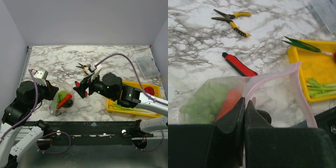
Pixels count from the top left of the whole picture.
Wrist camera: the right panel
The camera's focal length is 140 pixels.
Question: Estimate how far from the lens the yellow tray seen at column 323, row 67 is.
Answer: ~62.6 centimetres

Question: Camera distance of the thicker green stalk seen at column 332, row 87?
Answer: ~57.3 centimetres

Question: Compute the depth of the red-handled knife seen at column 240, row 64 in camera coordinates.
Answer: ~46.6 centimetres

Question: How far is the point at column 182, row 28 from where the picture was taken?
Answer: ~45.7 centimetres

